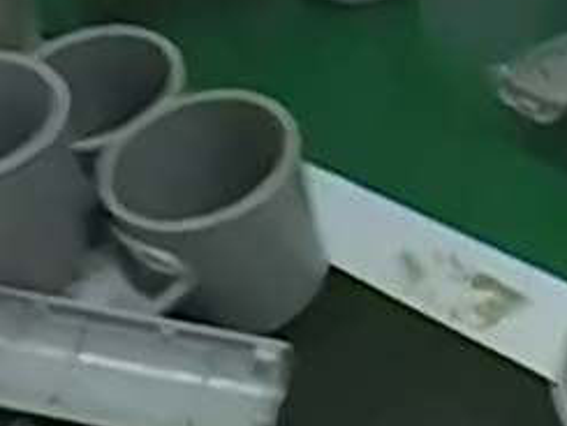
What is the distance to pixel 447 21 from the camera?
0.935m

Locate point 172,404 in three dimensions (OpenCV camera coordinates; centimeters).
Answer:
(-2.8, 4.8, 34.6)

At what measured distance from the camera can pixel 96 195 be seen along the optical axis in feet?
1.298

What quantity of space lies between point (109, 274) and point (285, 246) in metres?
0.052

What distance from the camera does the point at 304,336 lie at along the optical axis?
0.423 meters

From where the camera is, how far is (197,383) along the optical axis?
347mm

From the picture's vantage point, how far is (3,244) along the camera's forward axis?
0.370 meters

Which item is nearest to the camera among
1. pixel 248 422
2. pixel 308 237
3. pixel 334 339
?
pixel 248 422

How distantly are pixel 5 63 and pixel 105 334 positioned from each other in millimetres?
84

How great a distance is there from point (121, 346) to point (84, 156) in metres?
0.062

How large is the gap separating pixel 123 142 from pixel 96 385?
7.6cm

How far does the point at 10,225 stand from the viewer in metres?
0.365

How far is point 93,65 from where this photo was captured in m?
0.427

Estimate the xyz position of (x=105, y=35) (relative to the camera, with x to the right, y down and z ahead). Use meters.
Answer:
(-0.058, -0.057, 0.434)

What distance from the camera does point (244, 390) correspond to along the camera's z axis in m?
0.346

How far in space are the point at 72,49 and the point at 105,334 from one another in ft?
0.367

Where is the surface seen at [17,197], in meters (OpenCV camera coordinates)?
(-0.070, -0.004, 0.356)

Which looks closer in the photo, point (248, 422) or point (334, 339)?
point (248, 422)

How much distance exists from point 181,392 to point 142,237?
5.0 centimetres

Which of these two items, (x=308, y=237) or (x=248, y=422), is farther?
(x=308, y=237)

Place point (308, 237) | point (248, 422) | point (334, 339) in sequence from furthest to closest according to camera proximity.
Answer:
point (334, 339), point (308, 237), point (248, 422)

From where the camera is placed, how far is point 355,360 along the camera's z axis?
42.9 cm

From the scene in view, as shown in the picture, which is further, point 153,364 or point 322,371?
point 322,371
